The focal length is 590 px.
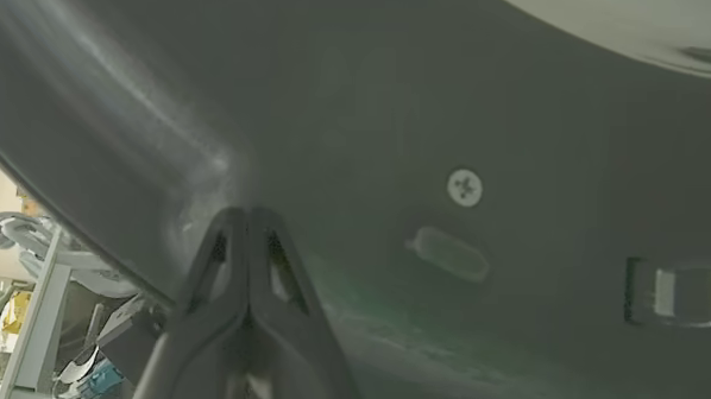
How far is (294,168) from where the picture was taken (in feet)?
0.461

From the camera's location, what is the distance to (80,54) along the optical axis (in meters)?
0.128

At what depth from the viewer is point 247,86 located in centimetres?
13.9

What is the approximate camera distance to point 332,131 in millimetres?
144

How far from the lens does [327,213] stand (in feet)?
0.465

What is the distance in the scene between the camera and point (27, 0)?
124 mm

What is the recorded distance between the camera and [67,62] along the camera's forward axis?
0.127 m

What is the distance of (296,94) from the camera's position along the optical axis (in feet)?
0.468
